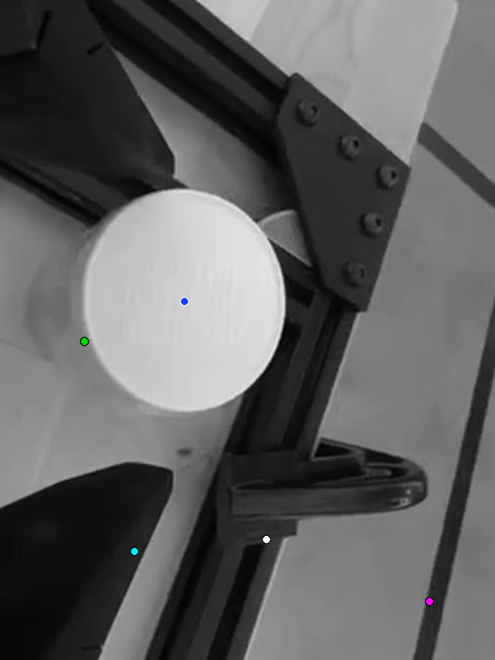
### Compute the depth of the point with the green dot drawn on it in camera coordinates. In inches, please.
Approx. 4.2 inches.

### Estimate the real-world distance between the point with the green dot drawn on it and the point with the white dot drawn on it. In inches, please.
Approx. 3.8 inches.

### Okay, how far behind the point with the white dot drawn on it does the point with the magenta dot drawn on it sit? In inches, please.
Approx. 53.2 inches.

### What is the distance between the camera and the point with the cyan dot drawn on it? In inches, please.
Approx. 3.6 inches.

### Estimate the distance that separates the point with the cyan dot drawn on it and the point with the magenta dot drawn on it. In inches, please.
Approx. 64.9 inches.

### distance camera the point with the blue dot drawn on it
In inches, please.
Approx. 4.5 inches.

